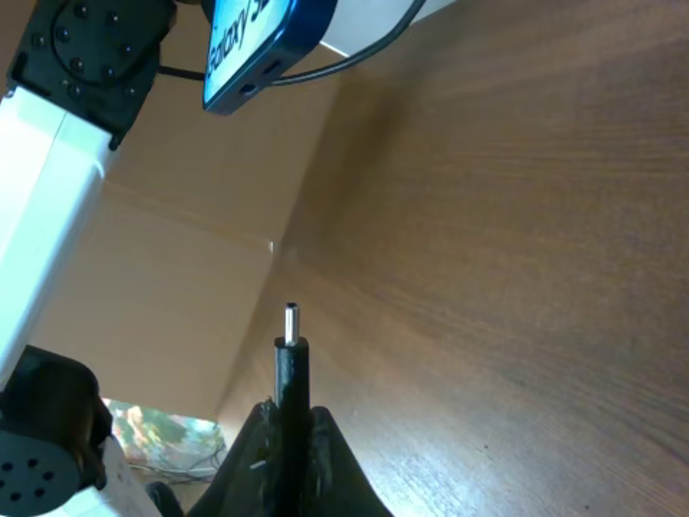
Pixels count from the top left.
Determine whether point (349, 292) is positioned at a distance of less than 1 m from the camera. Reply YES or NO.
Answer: YES
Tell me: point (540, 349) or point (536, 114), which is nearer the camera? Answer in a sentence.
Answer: Point (540, 349) is nearer.
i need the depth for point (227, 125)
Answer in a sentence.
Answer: The camera is 0.897 m from point (227, 125).
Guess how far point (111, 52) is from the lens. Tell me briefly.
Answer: Depth: 0.212 m.
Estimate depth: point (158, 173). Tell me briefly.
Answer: Roughly 0.865 m from the viewpoint.
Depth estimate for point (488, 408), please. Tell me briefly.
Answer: 0.392 m from the camera.
